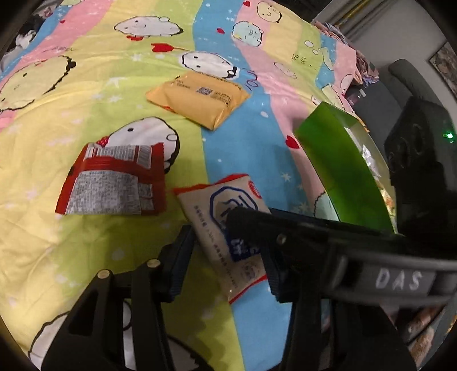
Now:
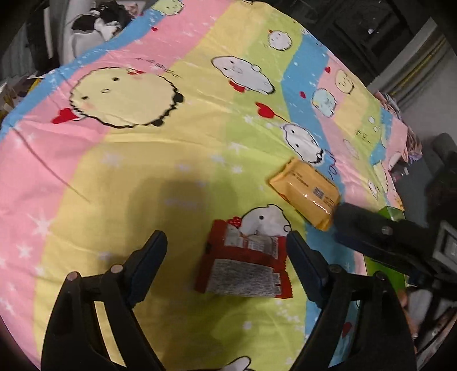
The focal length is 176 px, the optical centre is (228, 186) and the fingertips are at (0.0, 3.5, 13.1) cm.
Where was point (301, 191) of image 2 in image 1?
[182, 95]
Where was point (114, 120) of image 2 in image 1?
[20, 103]
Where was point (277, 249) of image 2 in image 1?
[150, 157]
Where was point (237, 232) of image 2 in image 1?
[96, 147]
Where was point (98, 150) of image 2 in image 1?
[8, 129]
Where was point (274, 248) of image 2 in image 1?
[142, 156]
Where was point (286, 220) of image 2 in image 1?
[171, 129]
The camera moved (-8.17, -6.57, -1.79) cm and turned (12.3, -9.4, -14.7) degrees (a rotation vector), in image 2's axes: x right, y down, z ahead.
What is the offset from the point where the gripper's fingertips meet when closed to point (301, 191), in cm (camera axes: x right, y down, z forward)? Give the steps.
In image 1: (182, 95)
Lens distortion: too large to triangulate
Depth by eye ~ 18.3 cm
Right of the camera ~ 8.1 cm
Down from the camera ~ 0.6 cm
From the fingertips = (right, down, depth) - fingertips = (8.1, 0.6, 18.3) - (0.0, 3.5, 13.1) = (8.1, -2.9, 5.2) cm
Would closing now pinch that exact spot? no
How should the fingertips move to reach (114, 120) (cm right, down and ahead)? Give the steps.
In image 1: (20, 103)
Lens distortion: too large to triangulate
Depth by eye ~ 14.4 cm
Right of the camera ~ -11.8 cm
Down from the camera ~ -6.9 cm
From the fingertips = (right, down, depth) - fingertips = (-11.8, -6.9, 14.4) - (0.0, 3.5, 13.1) = (-11.8, -10.4, 1.3) cm
Would closing now pinch that exact spot? no
